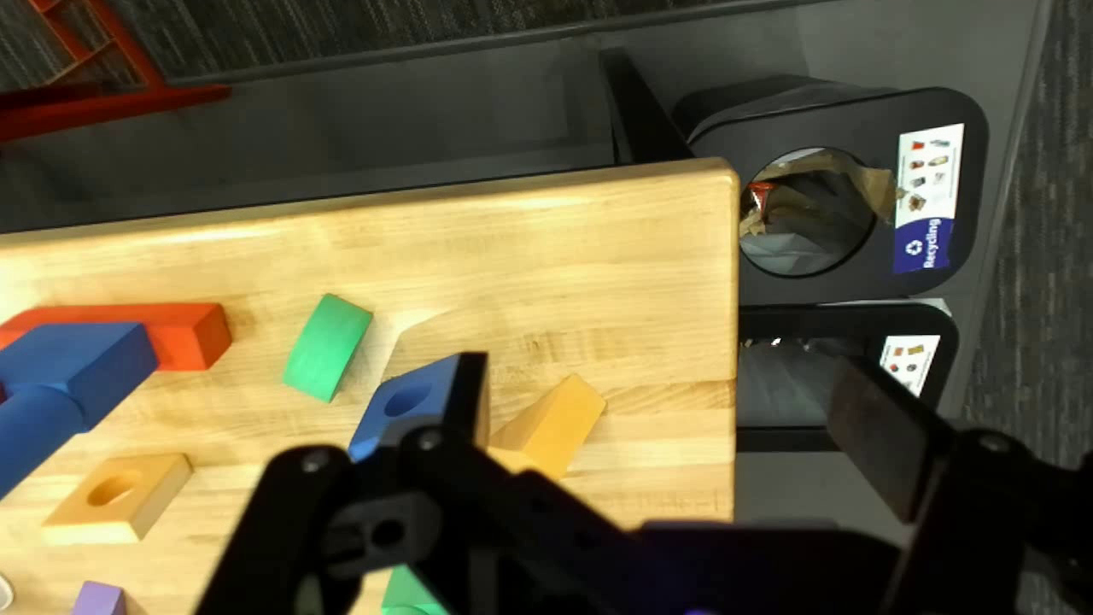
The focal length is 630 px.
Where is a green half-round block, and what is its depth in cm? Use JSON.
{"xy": [328, 346], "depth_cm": 43.0}
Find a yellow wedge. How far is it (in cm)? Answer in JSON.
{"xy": [564, 427], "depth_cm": 45.6}
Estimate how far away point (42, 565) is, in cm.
61.4
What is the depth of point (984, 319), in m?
1.510
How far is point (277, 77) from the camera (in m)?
1.341
